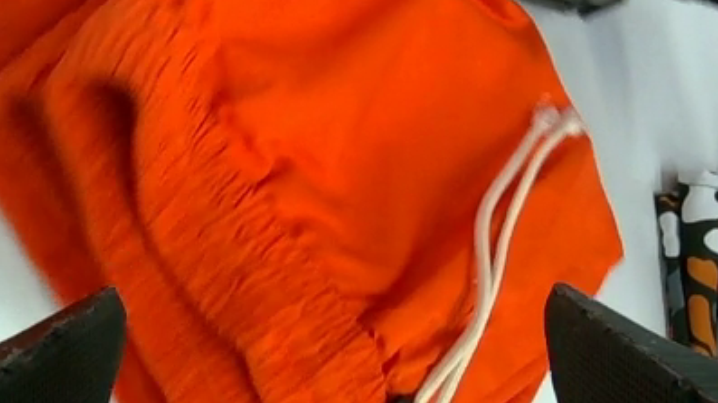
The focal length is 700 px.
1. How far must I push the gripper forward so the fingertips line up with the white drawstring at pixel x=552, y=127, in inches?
6.3 inches along the approach axis.
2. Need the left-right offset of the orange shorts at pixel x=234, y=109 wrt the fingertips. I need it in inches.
My estimate is 1.3 inches to the left.
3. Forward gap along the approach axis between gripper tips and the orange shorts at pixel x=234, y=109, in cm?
Something like 10.3 centimetres.
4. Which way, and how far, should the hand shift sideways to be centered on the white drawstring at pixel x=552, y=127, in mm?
It's 107 millimetres to the right.
